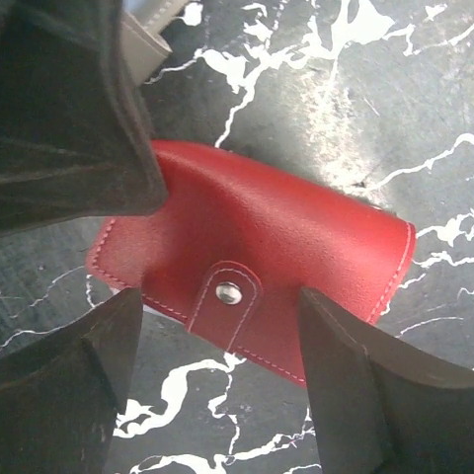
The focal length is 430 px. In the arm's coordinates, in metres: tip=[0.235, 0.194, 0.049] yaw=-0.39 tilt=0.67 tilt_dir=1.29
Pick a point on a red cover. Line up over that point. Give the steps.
Red cover: at (253, 229)
Spot straight below the gripper: (219, 293)
Offset right in the image ≈ 0.011 m
Offset up in the image ≈ 0.023 m
Image right, in the arm's axes = (cos(yaw), sin(yaw)) = (cos(-0.39), sin(-0.39)) = (0.925, -0.380)
Image up, in the arm's axes = (-sin(yaw), cos(yaw)) = (0.380, 0.925)
Move = offset right × image right + offset up × image up = 0.011 × (0.925, -0.380) + 0.023 × (0.380, 0.925) = (0.019, 0.017) m
Goal = tip + move = (0.235, 0.194) + (0.019, 0.017) = (0.254, 0.211) m
Length of the move = √(0.019² + 0.017²) = 0.025 m
Lined up before the move (within 0.02 m)? 0.025 ≥ 0.02, so no
